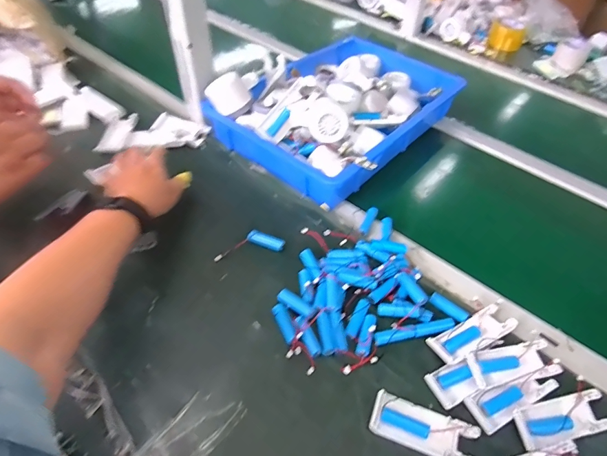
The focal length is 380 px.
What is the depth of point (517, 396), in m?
0.406
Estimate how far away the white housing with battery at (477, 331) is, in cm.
45.9
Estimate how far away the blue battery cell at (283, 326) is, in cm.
45.0
